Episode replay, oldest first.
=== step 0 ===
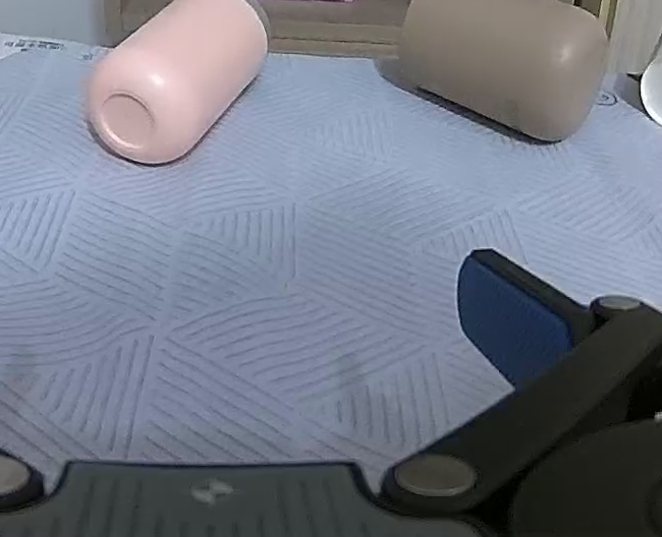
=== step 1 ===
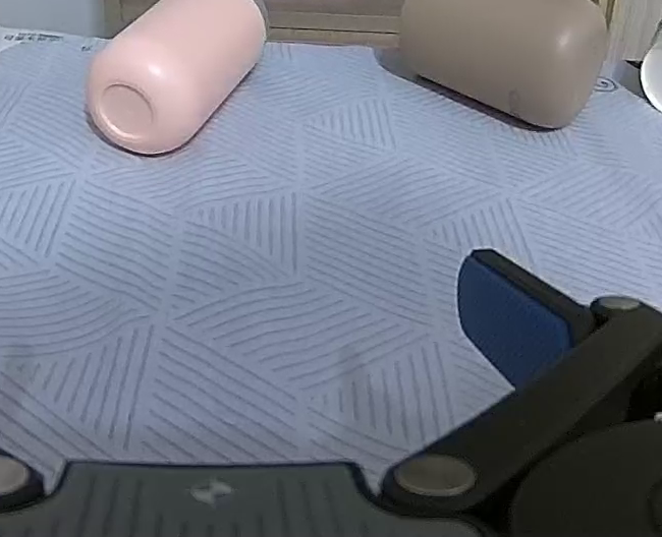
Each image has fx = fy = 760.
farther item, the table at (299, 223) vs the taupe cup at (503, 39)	the taupe cup
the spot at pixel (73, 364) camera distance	25.4cm
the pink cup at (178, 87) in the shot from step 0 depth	33.6cm
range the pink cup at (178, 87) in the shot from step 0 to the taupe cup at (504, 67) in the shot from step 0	17.5cm
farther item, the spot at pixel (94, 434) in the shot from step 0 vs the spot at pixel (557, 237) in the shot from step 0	the spot at pixel (557, 237) in the shot from step 0
